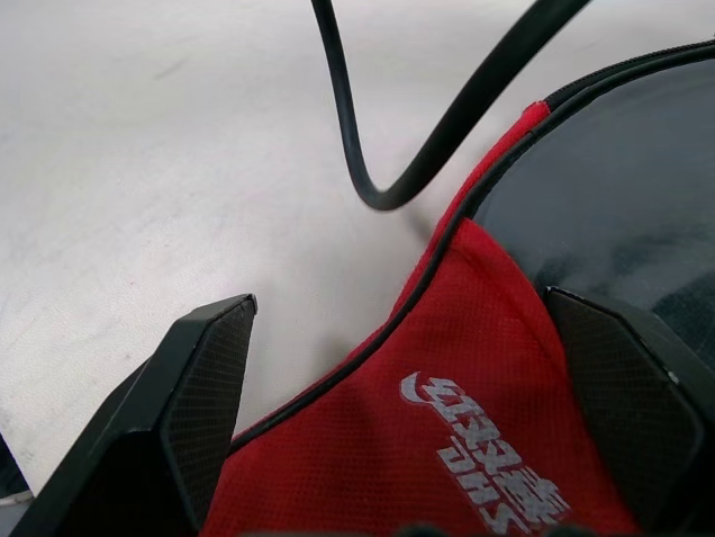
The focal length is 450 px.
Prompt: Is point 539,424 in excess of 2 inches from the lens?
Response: Yes.

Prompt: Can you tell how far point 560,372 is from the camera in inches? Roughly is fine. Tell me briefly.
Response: 4 inches, roughly.

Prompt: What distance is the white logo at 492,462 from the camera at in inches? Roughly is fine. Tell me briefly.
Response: Estimated at 3 inches.

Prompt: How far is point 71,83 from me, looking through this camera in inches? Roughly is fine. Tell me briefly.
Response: Approximately 8 inches.

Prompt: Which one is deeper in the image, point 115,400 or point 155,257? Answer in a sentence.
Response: Point 155,257 lies farther out.

